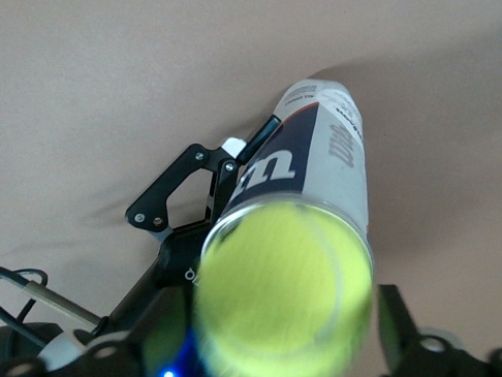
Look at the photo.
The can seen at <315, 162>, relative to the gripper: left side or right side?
Right
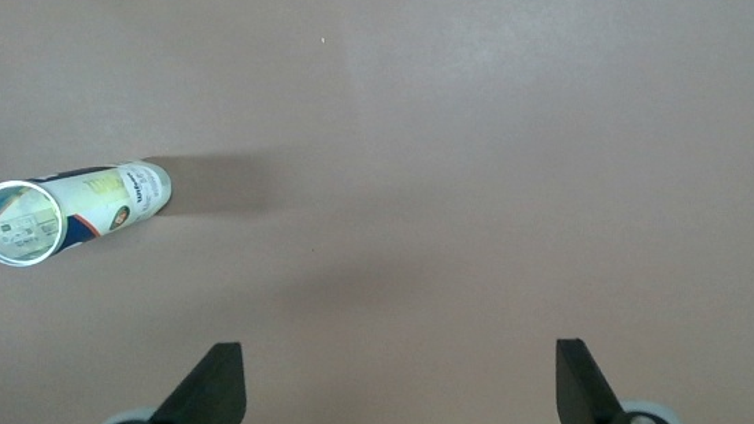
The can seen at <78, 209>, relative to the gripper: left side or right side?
Left
